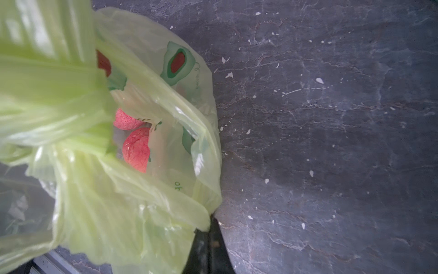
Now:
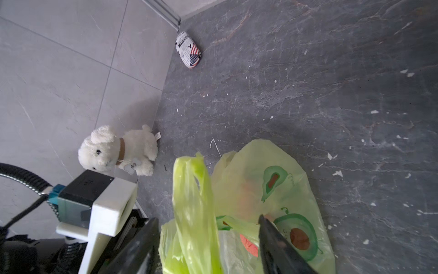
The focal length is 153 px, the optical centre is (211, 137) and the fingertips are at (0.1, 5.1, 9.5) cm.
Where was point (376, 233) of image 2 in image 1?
[256, 121]
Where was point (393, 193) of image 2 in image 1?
[267, 83]
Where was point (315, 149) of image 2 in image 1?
[211, 55]
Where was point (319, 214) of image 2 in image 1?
[216, 118]
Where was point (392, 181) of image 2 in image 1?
[267, 72]
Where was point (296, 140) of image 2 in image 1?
[195, 48]
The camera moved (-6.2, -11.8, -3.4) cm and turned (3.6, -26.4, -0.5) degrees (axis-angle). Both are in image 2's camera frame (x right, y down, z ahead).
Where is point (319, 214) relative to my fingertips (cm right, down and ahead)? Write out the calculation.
Same point in image 1: (216, 118)
Lens distortion: small
With the camera's turn undone = (216, 118) rotated by (-3.6, 26.4, 0.5) degrees = (293, 126)
Shift in y = 126 − 214 = -88 px
Pixels from centre = 126 − 137 = -11 px
Depth = (focal length × move down − pixels from centre × move ahead) / shift = (153 × (-11.8) − (-11) × (-3.4)) / (-88) = (-1805.4 − 37.4) / (-88) = -1842.8 / (-88) = 20.9 cm
Right of the camera ≈ 14.8 cm
Down from the camera ≈ 9.9 cm
From the fingertips = (right, down, depth) − fingertips = (14.8, 9.9, 20.9) − (0.1, 5.1, 9.5) = (14.7, 4.8, 11.4) cm
Between the fingers? no
